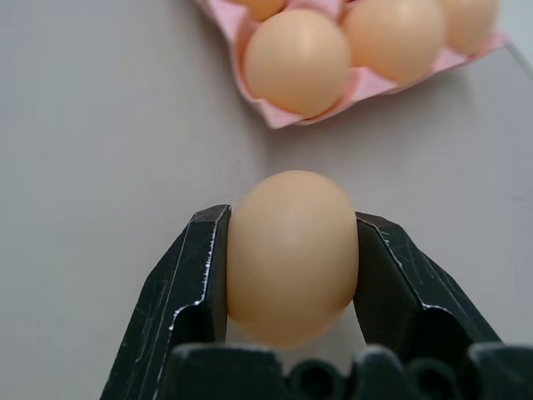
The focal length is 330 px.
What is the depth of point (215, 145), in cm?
13.4
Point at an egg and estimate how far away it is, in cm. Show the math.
Location: (296, 54)
Opposite edges: (251, 38), (346, 80)
Span in the image = √((346 - 251)² + (80 - 38)²) = 104 px
Physical span ≈ 3.8 cm
Distance from the camera = focal length × physical span / span in the image = 330 × 3.8 / 104 = 12.1 cm
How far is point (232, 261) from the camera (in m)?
0.082
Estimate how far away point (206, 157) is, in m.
0.132
